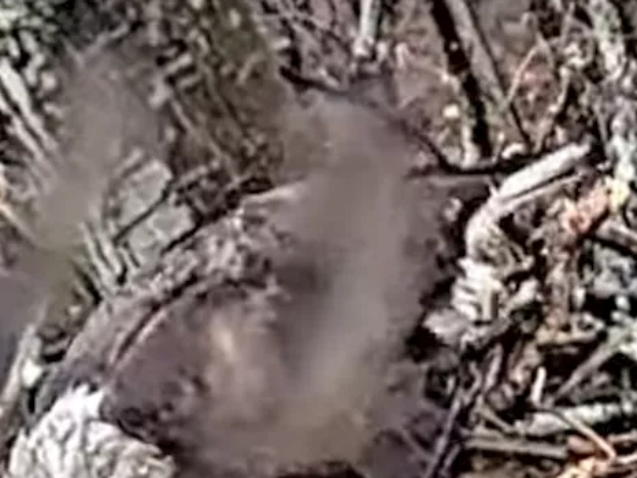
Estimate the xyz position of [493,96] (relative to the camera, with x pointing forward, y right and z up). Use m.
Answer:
(1.08, 0.08, 0.06)

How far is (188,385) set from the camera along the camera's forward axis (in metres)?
1.06

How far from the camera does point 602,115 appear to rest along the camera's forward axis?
1.09m

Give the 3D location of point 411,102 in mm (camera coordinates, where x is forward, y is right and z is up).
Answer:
(1082, 41, 60)

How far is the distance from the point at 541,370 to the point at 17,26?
28 centimetres

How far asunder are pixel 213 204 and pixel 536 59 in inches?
6.1

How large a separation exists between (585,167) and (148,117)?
196 mm

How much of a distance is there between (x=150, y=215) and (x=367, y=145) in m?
0.10

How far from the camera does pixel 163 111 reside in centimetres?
108

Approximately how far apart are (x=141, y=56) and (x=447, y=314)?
0.18m

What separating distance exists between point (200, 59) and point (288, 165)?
0.19 ft

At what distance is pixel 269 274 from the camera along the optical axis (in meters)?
1.05

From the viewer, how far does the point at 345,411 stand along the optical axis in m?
1.06

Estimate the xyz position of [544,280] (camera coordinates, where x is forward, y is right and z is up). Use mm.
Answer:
(1110, 102, -19)

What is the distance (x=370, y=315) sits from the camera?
106cm

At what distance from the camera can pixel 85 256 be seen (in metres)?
1.10

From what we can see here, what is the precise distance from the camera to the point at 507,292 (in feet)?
3.60

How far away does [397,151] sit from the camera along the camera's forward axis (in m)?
1.07
